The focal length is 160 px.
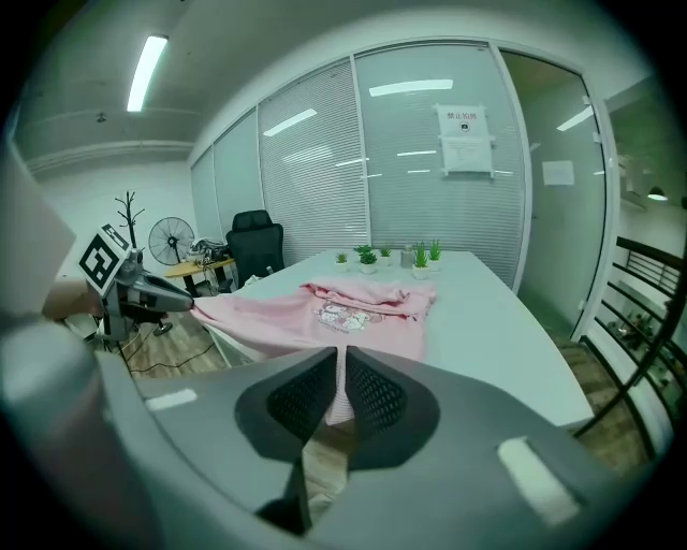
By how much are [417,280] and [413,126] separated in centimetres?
103.7

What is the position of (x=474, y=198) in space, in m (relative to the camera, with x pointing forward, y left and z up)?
(0.821, -0.834, 0.449)

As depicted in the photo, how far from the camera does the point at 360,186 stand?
110.7 cm

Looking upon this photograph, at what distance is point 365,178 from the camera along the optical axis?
1068 millimetres

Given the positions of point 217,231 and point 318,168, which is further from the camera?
point 217,231

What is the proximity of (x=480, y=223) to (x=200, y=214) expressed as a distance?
380.1 cm

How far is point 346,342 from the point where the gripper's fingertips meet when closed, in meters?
0.217

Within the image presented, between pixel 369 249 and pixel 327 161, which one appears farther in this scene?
pixel 327 161

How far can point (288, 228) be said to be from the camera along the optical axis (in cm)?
150.9

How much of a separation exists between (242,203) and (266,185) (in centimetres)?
50.5

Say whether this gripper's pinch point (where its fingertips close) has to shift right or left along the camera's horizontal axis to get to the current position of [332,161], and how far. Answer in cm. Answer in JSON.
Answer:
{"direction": "left", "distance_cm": 8.4}

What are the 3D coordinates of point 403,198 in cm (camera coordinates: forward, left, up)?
(102.1, -40.3, 48.0)

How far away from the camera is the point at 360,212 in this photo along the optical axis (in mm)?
1172

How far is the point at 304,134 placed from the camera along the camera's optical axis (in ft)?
3.704

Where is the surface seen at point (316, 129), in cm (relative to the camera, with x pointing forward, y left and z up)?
(107.7, 22.7, 113.6)

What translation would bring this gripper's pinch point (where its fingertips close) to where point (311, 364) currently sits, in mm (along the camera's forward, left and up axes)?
(-26, 11, 0)

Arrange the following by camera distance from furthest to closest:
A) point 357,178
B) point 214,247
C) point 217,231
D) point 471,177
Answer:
1. point 217,231
2. point 214,247
3. point 357,178
4. point 471,177

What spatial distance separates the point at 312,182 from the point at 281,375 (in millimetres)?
1428

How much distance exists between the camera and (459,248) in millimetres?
958

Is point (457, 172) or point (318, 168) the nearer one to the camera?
point (457, 172)

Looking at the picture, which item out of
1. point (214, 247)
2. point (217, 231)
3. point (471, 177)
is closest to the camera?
point (471, 177)

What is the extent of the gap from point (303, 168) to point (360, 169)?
51.5 centimetres

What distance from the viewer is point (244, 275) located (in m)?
1.337

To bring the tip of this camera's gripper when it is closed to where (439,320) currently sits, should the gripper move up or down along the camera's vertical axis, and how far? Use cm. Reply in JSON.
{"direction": "down", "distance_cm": 7.1}

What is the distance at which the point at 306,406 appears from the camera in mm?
72

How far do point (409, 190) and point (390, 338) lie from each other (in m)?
1.016

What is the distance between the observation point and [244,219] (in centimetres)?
125.8
